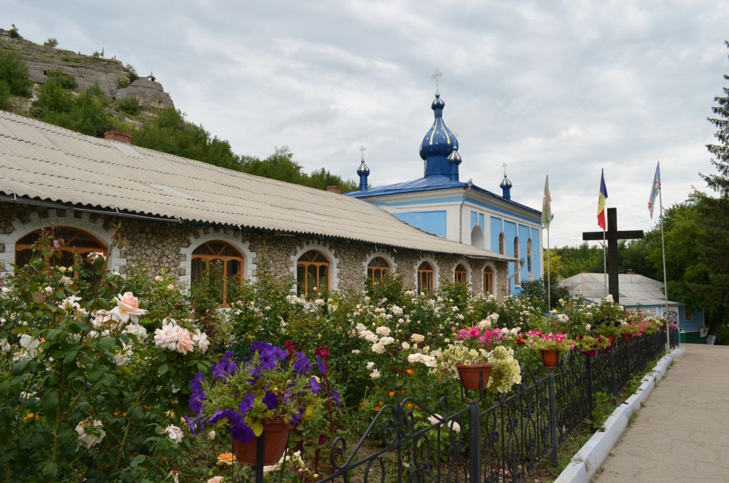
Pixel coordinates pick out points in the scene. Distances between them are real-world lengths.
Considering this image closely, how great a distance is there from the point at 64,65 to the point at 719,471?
75.5 meters

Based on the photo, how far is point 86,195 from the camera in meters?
8.14

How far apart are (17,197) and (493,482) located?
22.2 feet

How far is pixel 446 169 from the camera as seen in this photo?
2900cm

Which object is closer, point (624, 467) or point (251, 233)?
point (624, 467)

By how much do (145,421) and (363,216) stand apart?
17.7m

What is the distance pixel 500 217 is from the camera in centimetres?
2748

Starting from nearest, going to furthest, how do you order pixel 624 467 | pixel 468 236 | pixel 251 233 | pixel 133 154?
pixel 624 467 → pixel 251 233 → pixel 133 154 → pixel 468 236

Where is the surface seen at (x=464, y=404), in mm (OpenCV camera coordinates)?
(795, 1304, 4102)

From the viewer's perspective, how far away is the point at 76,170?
10.3 m

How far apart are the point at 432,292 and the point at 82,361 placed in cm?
932

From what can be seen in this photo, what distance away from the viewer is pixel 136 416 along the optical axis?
2139 millimetres

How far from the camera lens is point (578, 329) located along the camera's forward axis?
8719 millimetres

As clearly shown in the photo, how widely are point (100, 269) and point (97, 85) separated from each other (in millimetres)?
62494

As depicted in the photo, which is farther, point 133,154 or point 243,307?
point 133,154

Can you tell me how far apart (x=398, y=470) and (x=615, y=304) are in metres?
9.29

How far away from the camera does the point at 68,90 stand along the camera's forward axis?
4888cm

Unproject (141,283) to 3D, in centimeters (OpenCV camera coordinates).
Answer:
(-238, 45, 549)

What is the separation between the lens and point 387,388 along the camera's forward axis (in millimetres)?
4723

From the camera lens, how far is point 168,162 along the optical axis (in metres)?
14.5

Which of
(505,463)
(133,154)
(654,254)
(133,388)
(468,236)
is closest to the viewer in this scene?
(133,388)

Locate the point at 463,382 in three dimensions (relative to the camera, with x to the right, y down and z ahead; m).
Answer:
(0.72, 1.03, 3.76)

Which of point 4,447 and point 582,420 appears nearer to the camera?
point 4,447
